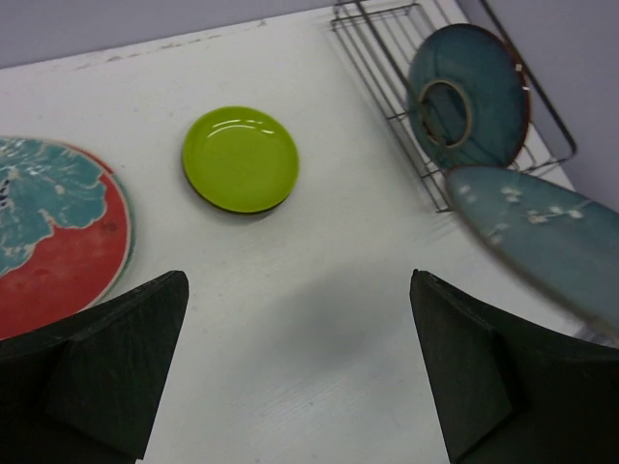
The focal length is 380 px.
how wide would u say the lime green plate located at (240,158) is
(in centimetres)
15.0 cm
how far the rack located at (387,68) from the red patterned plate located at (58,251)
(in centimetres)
56.6 cm
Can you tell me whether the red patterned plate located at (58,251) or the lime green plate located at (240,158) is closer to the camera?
the red patterned plate
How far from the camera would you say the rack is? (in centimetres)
65.3 cm
